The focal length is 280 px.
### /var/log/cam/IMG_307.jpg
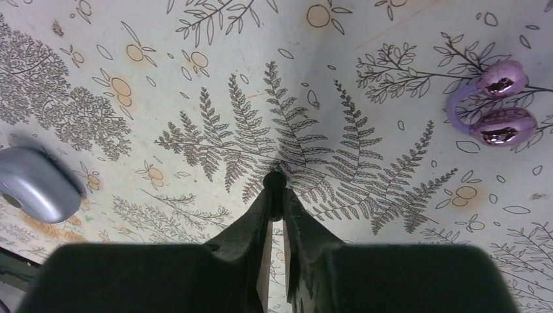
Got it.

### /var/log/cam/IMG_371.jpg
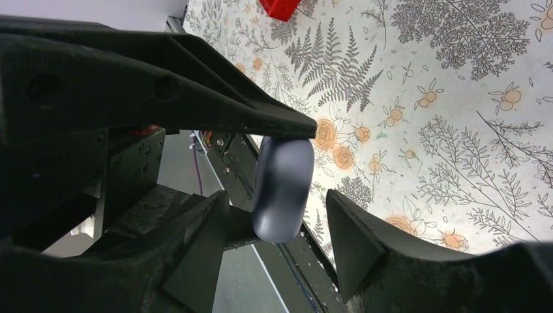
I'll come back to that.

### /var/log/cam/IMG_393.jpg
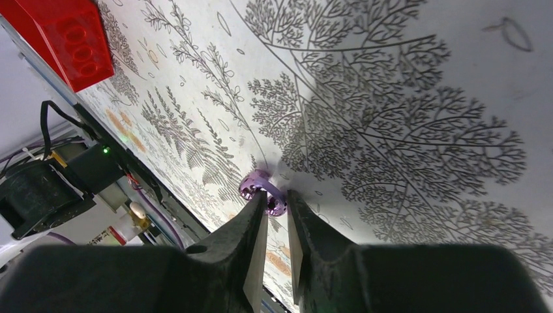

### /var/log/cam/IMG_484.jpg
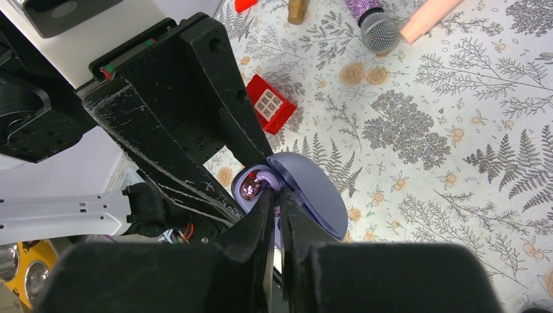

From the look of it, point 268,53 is 22 in from the camera.
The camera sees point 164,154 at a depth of 6 in.
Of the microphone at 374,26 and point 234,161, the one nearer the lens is the microphone at 374,26.
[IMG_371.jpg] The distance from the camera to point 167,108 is 4 in.
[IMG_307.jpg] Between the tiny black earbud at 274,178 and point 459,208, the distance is 4 in.
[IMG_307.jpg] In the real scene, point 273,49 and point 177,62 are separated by 2 in, point to point.
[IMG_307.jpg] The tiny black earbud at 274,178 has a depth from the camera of 6 in.
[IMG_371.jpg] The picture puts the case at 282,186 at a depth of 5 in.
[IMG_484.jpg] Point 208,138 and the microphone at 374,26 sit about 12 in from each other.
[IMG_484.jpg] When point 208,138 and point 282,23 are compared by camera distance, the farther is point 282,23.
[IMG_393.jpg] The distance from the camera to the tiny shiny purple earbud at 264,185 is 6 in.
